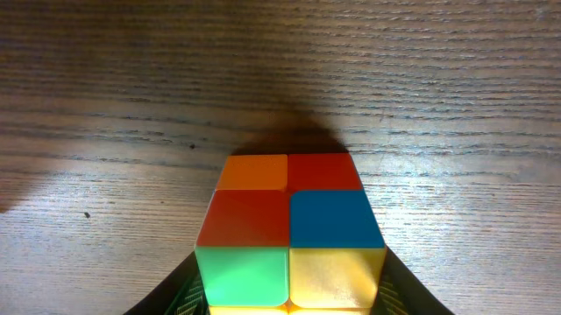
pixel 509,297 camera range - 0.155 meters
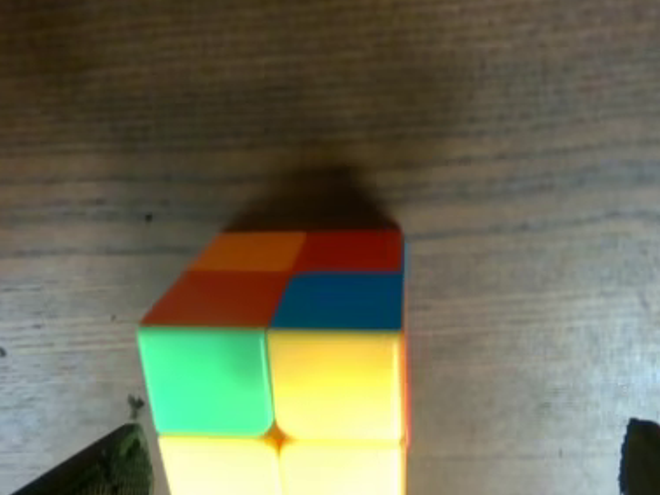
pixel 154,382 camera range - 0.115 meters
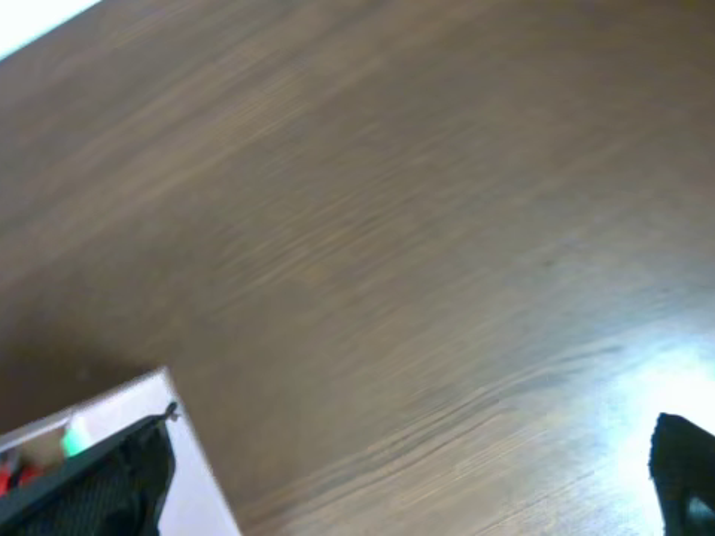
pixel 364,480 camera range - 0.370 meters
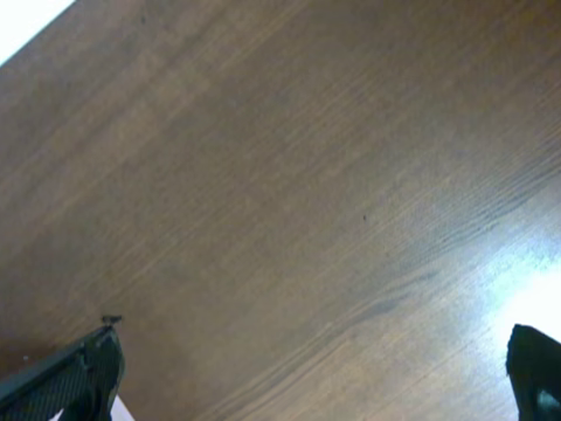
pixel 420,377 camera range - 0.358 meters
